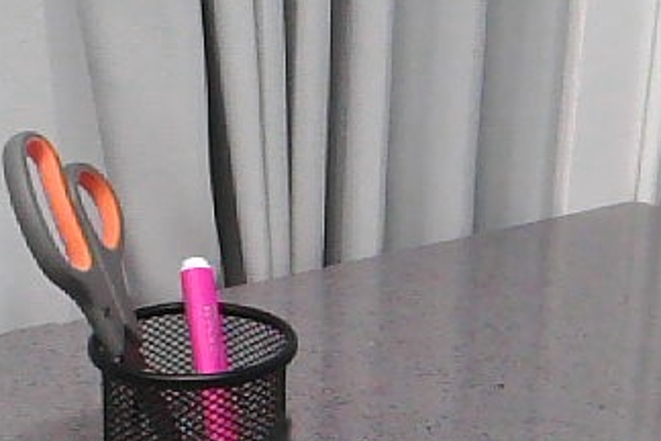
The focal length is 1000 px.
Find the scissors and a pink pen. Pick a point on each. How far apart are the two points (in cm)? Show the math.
Scissors: pixel (86, 266), depth ≈ 41.6 cm
Pink pen: pixel (194, 272), depth ≈ 45.2 cm
Difference in the image plane ≈ 4.3 cm
Depth difference = 45.2 - 41.6 = 3.6 cm
Total distance = √(difference in the image plane² + depth difference²) = √(4.3² + 3.6²) = 5.6 cm
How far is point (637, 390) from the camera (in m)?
0.60
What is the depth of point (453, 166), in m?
0.93
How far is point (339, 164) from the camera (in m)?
0.88
